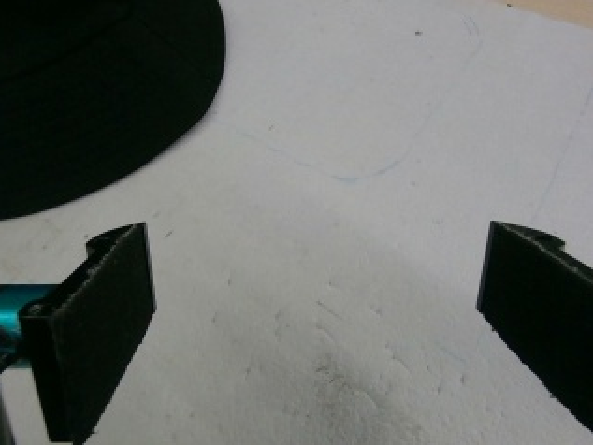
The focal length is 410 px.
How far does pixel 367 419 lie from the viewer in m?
0.159

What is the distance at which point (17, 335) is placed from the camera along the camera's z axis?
0.065 meters

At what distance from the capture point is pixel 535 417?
0.159m

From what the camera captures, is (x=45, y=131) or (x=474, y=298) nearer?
(x=474, y=298)

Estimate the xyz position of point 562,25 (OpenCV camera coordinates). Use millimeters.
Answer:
(182, -136, 288)

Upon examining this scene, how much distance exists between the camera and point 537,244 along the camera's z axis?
0.285 ft

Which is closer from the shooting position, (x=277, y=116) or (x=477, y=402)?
(x=477, y=402)

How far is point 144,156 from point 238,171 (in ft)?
0.187

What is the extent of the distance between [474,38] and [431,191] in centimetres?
13.9

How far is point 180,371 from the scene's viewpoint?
170 mm

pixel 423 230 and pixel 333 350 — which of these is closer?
pixel 333 350

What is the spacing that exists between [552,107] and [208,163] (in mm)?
205

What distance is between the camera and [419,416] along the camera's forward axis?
6.29 inches

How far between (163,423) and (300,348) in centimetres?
6.2

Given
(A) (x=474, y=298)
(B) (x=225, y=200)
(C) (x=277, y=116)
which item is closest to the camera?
(A) (x=474, y=298)

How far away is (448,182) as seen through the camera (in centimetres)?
22.0

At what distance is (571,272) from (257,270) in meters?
0.137

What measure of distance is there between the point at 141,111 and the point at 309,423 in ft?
0.642

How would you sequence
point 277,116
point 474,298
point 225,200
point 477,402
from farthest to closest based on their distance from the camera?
point 277,116, point 225,200, point 474,298, point 477,402

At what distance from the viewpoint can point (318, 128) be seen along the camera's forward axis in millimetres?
243

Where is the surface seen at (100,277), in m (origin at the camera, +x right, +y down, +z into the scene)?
(-0.037, 0.010, 0.074)

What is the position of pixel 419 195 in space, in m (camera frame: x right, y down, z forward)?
(0.064, -0.014, 0.215)

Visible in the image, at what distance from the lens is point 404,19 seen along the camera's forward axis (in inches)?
11.72
